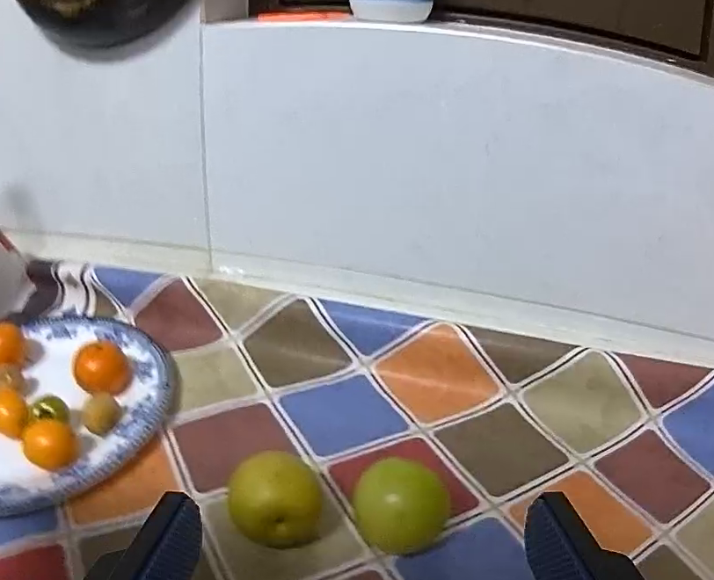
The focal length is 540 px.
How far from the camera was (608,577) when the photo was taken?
0.247ft

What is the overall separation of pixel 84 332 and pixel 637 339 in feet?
1.45

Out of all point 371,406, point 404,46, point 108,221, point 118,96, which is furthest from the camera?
point 108,221

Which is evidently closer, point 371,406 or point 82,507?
point 82,507

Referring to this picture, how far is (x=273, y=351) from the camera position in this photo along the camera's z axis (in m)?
0.41

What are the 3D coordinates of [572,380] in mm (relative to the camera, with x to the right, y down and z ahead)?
(152, 62, 357)

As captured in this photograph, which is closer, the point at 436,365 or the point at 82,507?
the point at 82,507

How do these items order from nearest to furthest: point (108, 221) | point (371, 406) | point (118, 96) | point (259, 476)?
point (259, 476) → point (371, 406) → point (118, 96) → point (108, 221)

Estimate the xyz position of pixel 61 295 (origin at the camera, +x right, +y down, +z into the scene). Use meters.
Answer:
(-0.287, -0.001, 0.472)

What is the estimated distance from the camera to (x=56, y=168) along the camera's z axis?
1.479 feet

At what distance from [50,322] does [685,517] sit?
1.684 ft

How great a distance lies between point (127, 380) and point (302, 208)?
0.594 ft

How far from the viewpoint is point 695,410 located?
334mm

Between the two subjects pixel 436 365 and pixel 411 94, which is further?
pixel 436 365

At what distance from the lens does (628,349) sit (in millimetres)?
358

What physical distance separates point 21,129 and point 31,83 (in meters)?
0.05

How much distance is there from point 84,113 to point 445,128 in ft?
1.01

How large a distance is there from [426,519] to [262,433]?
0.448 ft

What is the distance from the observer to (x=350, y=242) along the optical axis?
0.41 m

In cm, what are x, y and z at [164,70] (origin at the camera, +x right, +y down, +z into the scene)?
(-14.9, -17.5, 38.3)

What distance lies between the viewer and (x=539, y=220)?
0.36 m

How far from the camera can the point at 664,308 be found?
0.36 meters

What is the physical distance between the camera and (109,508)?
27.0 cm
